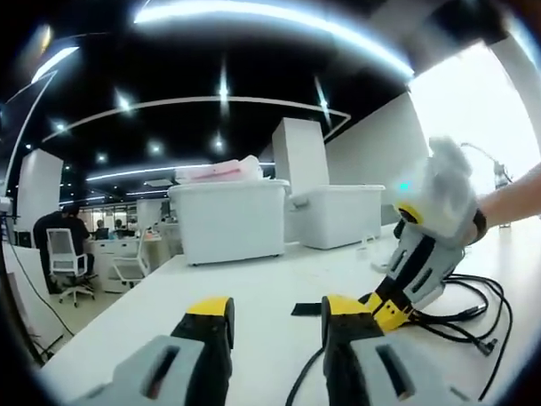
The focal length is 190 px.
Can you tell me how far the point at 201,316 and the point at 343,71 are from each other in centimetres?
308.7

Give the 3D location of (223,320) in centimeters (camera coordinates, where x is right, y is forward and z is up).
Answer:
(-2.3, 7.3, -5.5)

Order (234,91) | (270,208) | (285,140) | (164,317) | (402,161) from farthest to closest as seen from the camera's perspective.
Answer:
(285,140) > (234,91) > (402,161) > (270,208) > (164,317)

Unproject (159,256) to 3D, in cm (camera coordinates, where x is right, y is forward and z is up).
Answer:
(-156.0, 221.0, -73.1)

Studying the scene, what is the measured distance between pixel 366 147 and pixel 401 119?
3.203 ft

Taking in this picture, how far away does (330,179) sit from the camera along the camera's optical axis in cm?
437.5

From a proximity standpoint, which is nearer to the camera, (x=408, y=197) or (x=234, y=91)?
(x=408, y=197)

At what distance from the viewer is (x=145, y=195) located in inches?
198.43

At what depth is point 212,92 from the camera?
8.230 ft

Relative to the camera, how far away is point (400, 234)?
0.587 feet

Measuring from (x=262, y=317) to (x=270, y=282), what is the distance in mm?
167

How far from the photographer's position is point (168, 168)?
4.502 metres

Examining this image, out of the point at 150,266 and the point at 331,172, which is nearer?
the point at 150,266

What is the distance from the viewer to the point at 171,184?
497.8 cm

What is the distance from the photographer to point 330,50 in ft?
5.766

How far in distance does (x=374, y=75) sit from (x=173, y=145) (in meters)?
4.324

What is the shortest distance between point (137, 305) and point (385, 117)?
3634 mm

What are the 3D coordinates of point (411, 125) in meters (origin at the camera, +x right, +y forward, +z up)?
(2.127, 2.065, 1.198)

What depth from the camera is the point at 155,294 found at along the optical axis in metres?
0.319

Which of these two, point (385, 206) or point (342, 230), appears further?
point (385, 206)

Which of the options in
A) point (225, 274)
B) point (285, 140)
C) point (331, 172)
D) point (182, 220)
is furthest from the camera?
point (331, 172)

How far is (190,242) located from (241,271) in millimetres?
212

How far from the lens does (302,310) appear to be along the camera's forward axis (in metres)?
0.241
